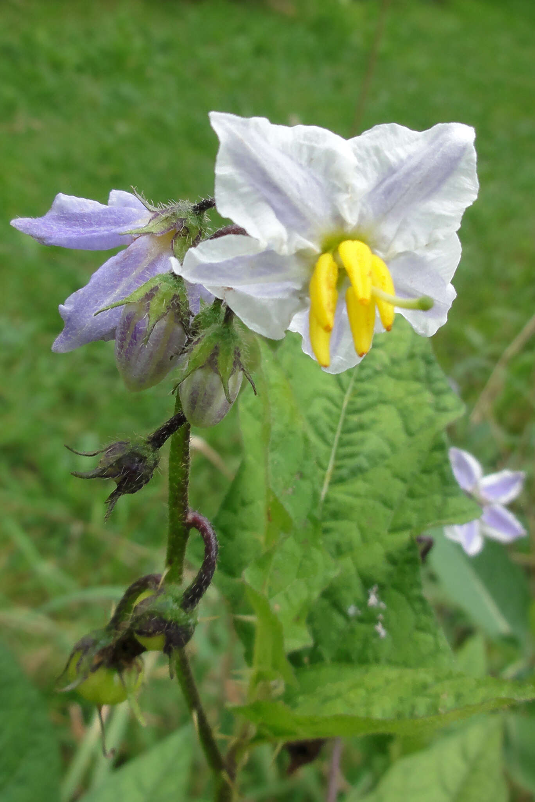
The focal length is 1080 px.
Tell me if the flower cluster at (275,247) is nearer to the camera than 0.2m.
yes
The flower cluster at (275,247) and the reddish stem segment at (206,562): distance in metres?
0.036m
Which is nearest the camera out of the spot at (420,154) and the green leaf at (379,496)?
the spot at (420,154)
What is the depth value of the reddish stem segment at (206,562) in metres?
0.119m
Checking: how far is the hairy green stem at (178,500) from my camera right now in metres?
0.120m
